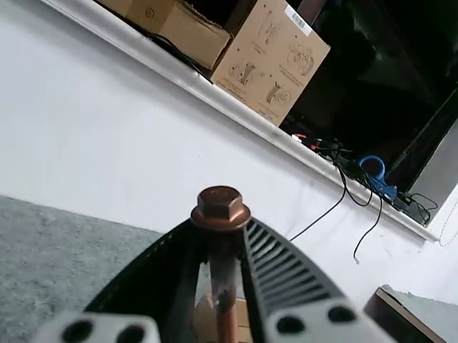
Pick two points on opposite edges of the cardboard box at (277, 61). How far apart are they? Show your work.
Real span ≈ 18.9 cm
Edge pixels: (225, 26), (309, 82)
Span in the image = √((309 − 225)² + (82 − 26)²) = 101 px
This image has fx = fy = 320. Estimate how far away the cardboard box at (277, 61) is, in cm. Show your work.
Depth = focal length × real span ÷ span in the image = 320 × 18.9 ÷ 101 = 59.9 cm
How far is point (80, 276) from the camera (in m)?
0.35
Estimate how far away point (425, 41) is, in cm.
88.6
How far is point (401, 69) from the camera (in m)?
0.90
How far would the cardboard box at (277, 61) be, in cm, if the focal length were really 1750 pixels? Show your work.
Depth = focal length × real span ÷ span in the image = 1750 × 18.9 ÷ 101 = 327.5 cm
